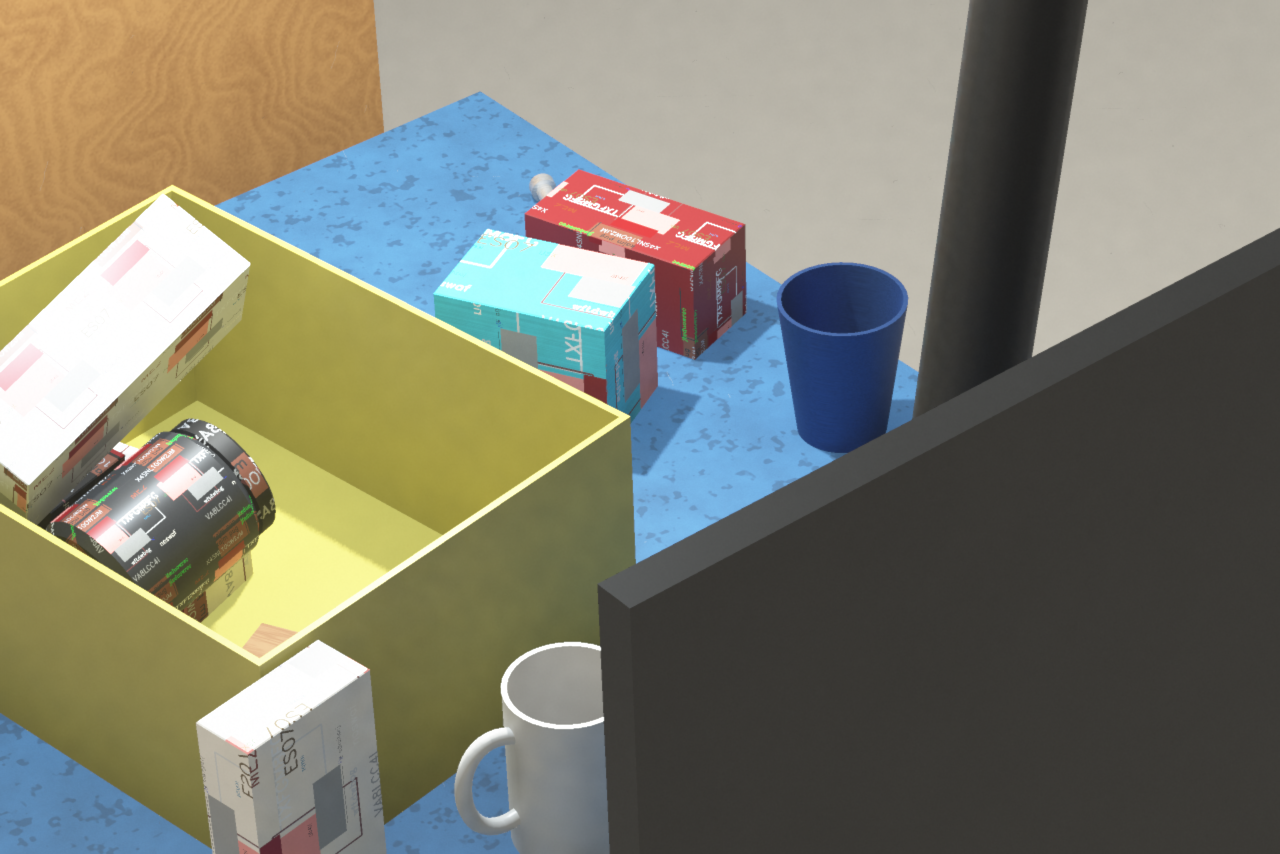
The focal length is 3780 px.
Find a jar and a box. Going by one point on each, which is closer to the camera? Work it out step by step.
Jar: pixel (173, 513), depth ≈ 220.9 cm
Box: pixel (661, 239), depth ≈ 255.5 cm
Comparison: 220.9 < 255.5
Closer to the camera: jar
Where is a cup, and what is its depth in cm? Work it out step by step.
Location: (842, 351)
Edges: (787, 365), (900, 347)
Apparent size = √((900 − 787)² + (365 − 347)²) = 114 px
True size ≈ 7.4 cm
Distance = focal length × true size / apparent size = 3780 × 7.4 / 114 = 245.4 cm
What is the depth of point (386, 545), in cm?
240.7
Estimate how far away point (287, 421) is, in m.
2.477
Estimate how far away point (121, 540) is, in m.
2.193
